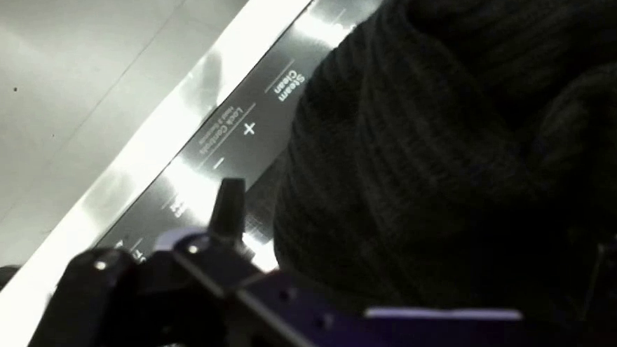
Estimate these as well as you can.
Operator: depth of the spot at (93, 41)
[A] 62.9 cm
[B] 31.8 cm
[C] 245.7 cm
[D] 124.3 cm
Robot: [D] 124.3 cm
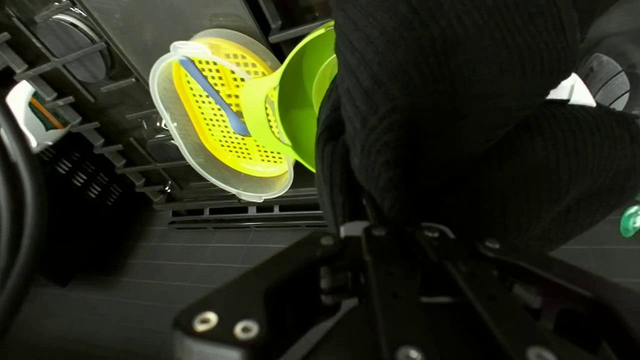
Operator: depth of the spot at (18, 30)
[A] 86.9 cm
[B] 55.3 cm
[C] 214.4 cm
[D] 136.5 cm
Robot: [B] 55.3 cm
